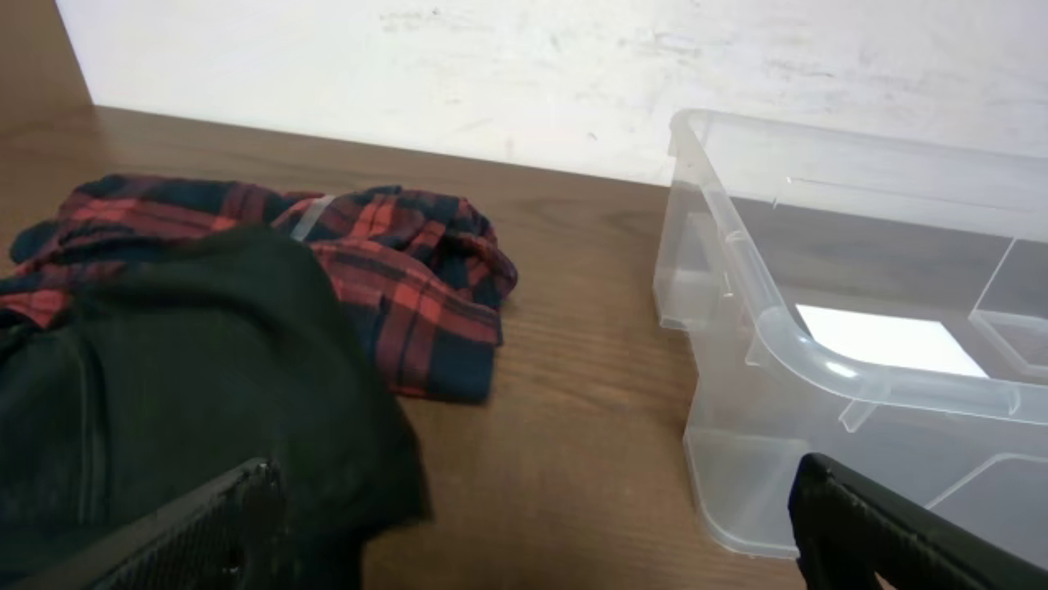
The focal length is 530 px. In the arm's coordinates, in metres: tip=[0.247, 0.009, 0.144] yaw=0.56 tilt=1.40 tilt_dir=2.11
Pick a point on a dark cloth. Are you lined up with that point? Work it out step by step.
Dark cloth: pixel (416, 264)
Where the gripper would land, going straight down: below the picture
Gap right in the picture: about -0.053 m
Gap up in the picture: about 0.207 m
Picture right, in the arm's axes = (cos(yaw), sin(yaw)) = (cos(0.56), sin(0.56)) = (0.847, 0.531)
Picture up, in the arm's axes = (-sin(yaw), cos(yaw)) = (-0.531, 0.847)
Move = gap right * picture right + gap up * picture up = -0.053 * (0.847, 0.531) + 0.207 * (-0.531, 0.847) = (-0.155, 0.147) m
New position = tip + move = (0.247, 0.009) + (-0.155, 0.147) = (0.092, 0.156) m
Distance to move = sqrt((-0.155)^2 + 0.147^2) = 0.214 m
Lined up (within 0.02 m)? 0.214 >= 0.02, so no
